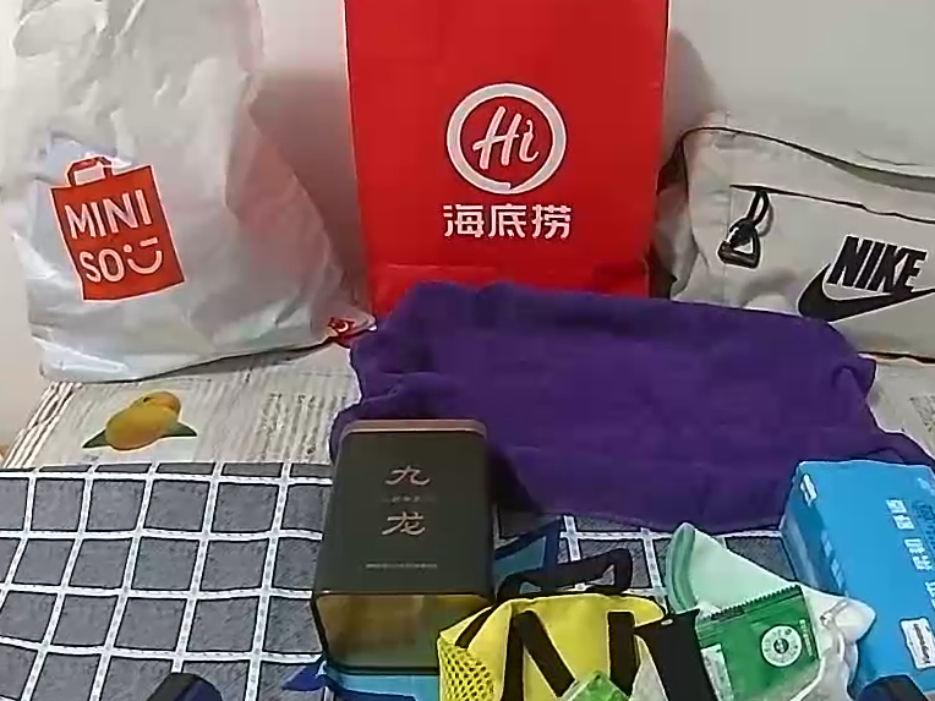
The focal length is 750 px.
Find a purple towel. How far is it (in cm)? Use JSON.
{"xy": [630, 409], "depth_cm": 51.3}
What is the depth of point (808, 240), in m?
0.555
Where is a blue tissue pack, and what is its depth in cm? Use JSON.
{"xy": [869, 531], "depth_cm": 35.4}
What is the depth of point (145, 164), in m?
0.404
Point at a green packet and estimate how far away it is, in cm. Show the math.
Location: (760, 641)
Edge pixels: (706, 666), (813, 629)
Apparent span = √((813 − 706)² + (666 − 629)²) = 113 px
Actual span ≈ 4.7 cm
Depth = focal length × actual span ÷ apparent span = 750 × 4.7 ÷ 113 = 31.2 cm
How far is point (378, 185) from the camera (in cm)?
53.2
